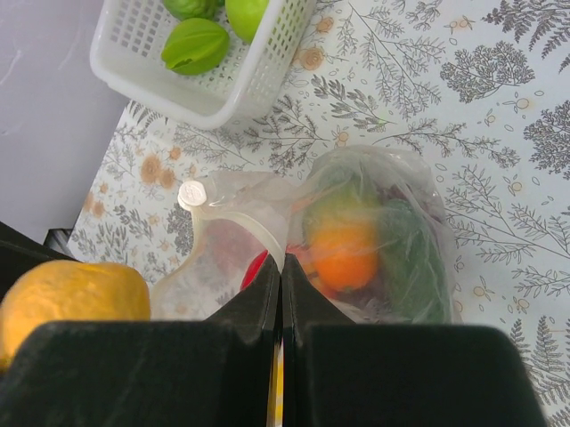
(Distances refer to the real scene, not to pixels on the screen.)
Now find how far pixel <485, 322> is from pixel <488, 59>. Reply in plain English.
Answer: Measured in 3D, the distance from pixel <488, 59> to pixel <485, 322> is 23.7 cm.
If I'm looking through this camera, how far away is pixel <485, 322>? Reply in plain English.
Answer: Relative to the camera, pixel <485, 322> sits at a depth of 30.5 cm.
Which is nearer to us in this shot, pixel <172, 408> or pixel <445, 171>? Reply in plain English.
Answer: When pixel <172, 408> and pixel <445, 171> are compared by distance to the camera, the closer is pixel <172, 408>.
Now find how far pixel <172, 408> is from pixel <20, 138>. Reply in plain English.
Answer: Pixel <20, 138> and pixel <172, 408> are 65.1 cm apart.
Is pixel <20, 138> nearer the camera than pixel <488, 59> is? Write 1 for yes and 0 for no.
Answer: 0
